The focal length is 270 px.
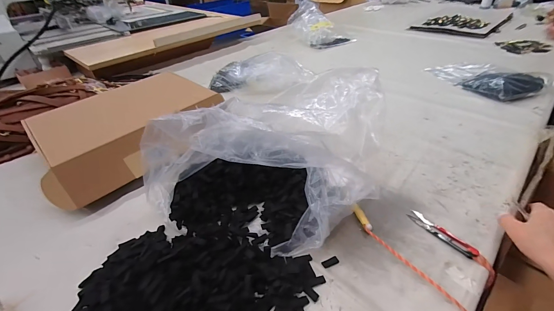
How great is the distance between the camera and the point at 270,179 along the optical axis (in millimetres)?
498

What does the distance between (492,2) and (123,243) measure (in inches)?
100.17

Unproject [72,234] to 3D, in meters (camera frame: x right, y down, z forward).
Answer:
(-0.328, 0.127, 0.435)

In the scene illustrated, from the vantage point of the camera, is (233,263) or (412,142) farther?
(412,142)

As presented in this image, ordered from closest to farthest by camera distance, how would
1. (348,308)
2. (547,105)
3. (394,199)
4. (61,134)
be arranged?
(348,308) < (394,199) < (61,134) < (547,105)

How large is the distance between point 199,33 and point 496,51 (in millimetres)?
1289

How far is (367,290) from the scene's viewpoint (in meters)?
0.36

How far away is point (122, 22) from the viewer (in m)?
1.36

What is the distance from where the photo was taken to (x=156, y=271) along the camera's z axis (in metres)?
0.35

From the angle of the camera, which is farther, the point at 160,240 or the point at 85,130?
the point at 85,130

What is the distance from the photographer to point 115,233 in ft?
1.46

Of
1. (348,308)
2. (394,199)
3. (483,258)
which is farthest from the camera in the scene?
(394,199)

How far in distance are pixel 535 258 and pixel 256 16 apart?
1357mm

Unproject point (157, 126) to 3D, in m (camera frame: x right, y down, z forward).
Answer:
(-0.179, -0.044, 0.406)

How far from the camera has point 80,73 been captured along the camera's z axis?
1127 mm

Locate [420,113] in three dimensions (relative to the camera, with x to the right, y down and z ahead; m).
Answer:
(0.389, -0.113, 0.735)

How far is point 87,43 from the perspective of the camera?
1.07 metres

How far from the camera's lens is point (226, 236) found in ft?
1.35

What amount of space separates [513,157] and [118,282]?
29.00 inches

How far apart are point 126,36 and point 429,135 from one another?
1237mm

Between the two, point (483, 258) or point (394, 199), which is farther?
point (394, 199)

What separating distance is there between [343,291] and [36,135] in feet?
2.10

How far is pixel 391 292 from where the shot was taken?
0.35 m
